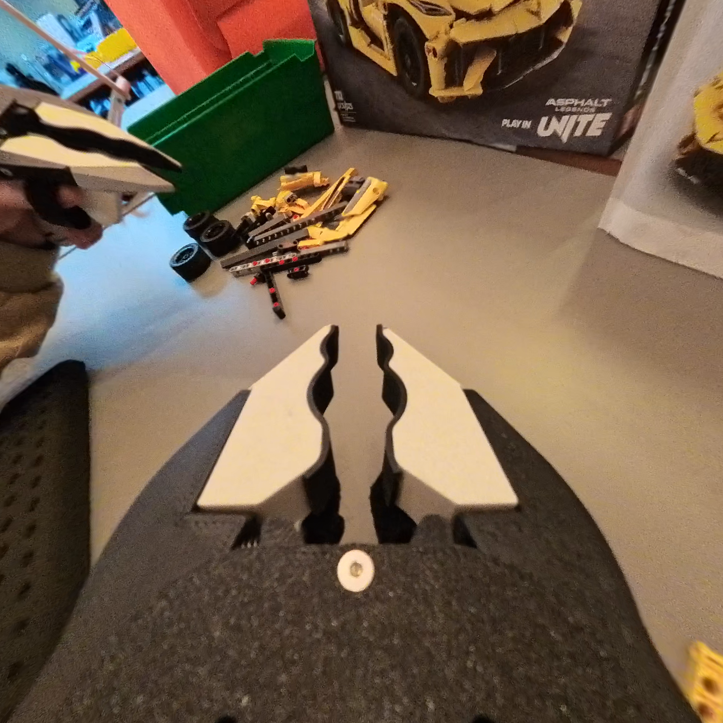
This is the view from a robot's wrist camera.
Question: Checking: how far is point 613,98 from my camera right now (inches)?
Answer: about 9.1 in

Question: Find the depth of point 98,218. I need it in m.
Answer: about 0.264 m

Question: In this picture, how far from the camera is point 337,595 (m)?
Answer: about 0.047 m

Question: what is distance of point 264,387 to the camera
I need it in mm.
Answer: about 96 mm

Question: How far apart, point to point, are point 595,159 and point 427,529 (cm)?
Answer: about 35.6 cm

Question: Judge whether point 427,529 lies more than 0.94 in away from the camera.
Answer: yes

